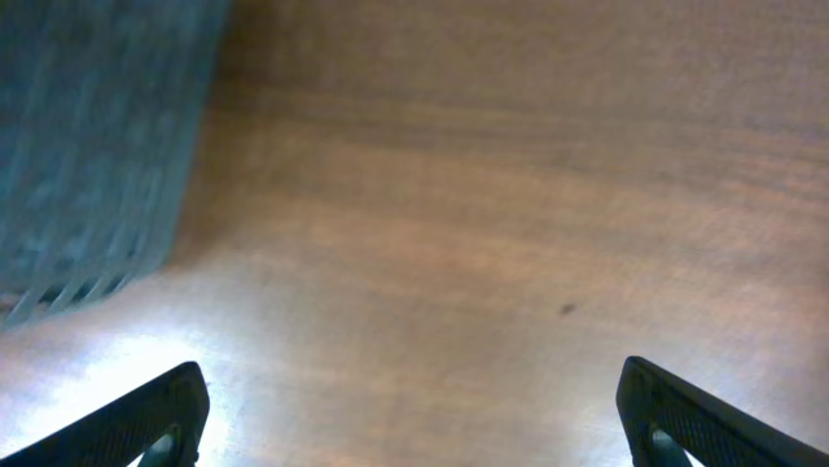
1. Gripper needs to face the grey basket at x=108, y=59. What's the shift across and up/down, in mm? No need to be exact. Answer in JSON. Count right and up as positive.
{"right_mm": -154, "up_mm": 59}
2. The grey basket — how far ahead of the fingertips along the approach axis, in mm? No need to be exact. Answer in JSON.
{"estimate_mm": 155}
